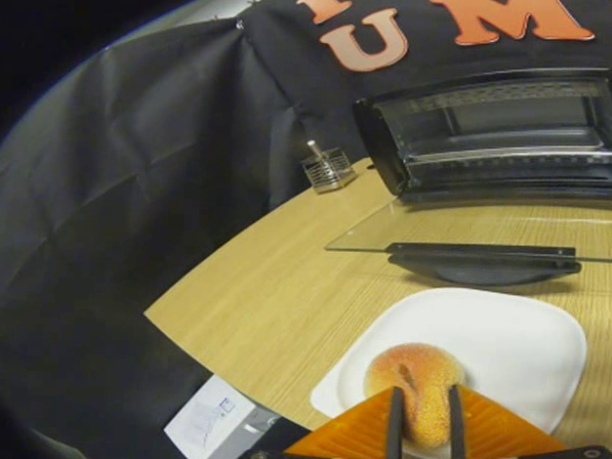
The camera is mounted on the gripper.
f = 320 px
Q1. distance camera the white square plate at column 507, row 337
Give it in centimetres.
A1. 16.9 cm

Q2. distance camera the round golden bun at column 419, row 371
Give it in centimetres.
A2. 12.9 cm

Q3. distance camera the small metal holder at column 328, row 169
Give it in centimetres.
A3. 78.1 cm

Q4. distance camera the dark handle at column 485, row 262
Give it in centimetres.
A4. 20.8 cm

